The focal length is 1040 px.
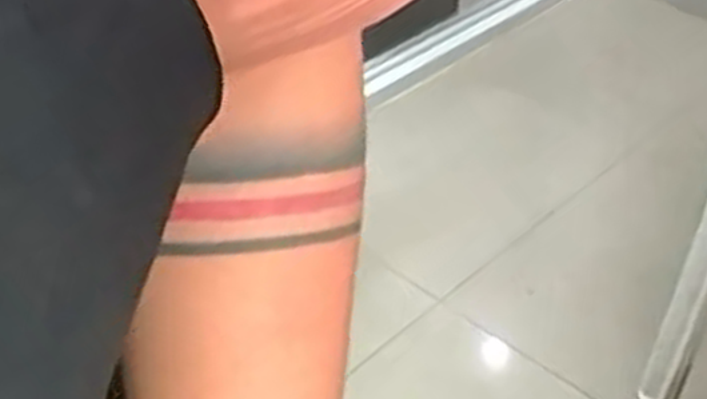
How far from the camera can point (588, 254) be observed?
7.047 ft

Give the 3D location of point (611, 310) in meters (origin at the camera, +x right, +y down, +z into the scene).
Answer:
(0.491, 0.214, 1.952)

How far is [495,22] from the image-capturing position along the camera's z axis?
8.809 ft

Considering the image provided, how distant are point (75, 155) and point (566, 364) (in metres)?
1.555

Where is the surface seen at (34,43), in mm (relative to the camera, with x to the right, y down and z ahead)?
(-51, -26, 177)

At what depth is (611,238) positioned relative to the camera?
2.152 meters

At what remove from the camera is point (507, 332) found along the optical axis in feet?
5.726

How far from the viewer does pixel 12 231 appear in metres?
0.185

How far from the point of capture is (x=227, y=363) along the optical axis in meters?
0.366

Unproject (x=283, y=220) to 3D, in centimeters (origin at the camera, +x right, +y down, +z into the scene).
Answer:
(-2.3, 0.7, 36.9)

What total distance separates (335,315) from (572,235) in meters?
1.858

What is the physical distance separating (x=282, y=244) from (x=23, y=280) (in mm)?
183

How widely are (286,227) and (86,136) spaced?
0.586 feet

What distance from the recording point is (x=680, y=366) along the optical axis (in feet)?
4.644

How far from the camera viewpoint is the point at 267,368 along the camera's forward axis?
0.373 meters

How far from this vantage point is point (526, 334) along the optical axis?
1742mm
